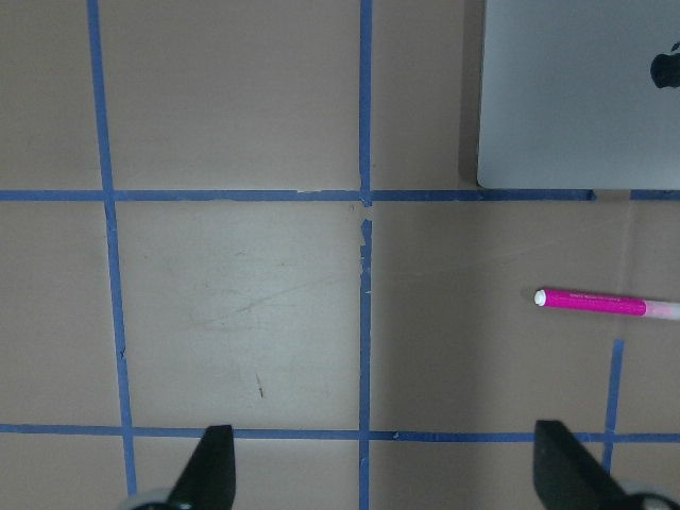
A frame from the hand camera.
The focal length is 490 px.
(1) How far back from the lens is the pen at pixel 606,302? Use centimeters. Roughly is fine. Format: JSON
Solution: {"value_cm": 45}
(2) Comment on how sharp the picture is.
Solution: The picture is mostly sharp, with the tape edges and marks on the surface clearly visible.
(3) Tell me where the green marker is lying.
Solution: The marker is pink, not green; it's at the right.
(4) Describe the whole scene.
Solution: A pale, flat surface is marked with a grid of blue tape. A closed silver laptop with a dark apple logo sits at the upper right, and a bright pink marker lies below it. Two black gripper fingers show at the bottom edge.
